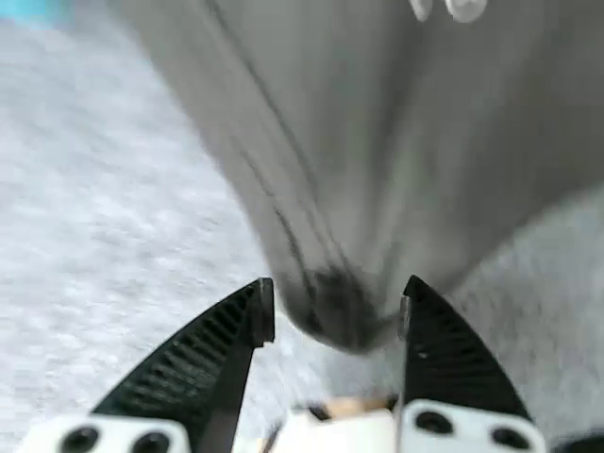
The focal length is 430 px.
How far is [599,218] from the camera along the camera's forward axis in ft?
0.589

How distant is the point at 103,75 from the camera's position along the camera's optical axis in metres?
0.160

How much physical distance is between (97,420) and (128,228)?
0.122 metres

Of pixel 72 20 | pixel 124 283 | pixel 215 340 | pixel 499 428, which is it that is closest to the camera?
pixel 499 428

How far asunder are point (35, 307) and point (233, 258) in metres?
0.099

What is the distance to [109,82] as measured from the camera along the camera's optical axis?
162mm

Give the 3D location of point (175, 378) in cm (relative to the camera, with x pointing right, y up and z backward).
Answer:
(-2.3, -3.2, -8.7)

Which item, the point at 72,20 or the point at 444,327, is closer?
the point at 444,327

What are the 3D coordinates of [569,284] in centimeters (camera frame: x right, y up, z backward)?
(12.4, -2.8, -19.1)

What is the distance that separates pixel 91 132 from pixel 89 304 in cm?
8.2

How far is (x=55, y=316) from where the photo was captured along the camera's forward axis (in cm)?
20.5

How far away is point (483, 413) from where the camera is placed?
76 millimetres

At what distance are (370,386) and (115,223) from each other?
0.471ft

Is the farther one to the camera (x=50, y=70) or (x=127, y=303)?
(x=127, y=303)

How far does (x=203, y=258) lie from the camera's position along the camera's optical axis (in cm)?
19.1

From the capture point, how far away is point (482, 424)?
74mm

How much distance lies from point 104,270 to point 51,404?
89 millimetres

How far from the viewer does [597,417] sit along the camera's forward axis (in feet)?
0.697

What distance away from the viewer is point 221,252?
0.189m

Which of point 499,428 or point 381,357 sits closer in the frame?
point 499,428

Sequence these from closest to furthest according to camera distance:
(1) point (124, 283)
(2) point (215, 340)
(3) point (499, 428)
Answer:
(3) point (499, 428), (2) point (215, 340), (1) point (124, 283)

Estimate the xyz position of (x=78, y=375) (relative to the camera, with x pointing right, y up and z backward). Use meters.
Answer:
(-0.106, -0.078, -0.217)
